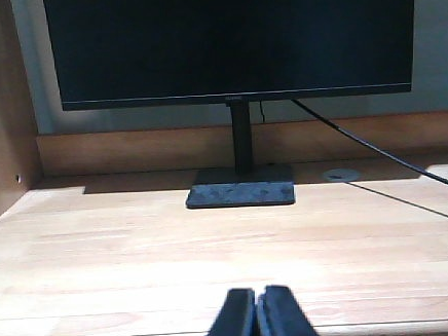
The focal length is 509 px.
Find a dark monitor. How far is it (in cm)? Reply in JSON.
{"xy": [226, 30], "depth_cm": 76.6}
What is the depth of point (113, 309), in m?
0.555
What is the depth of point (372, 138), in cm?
97.1
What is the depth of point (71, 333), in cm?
51.8
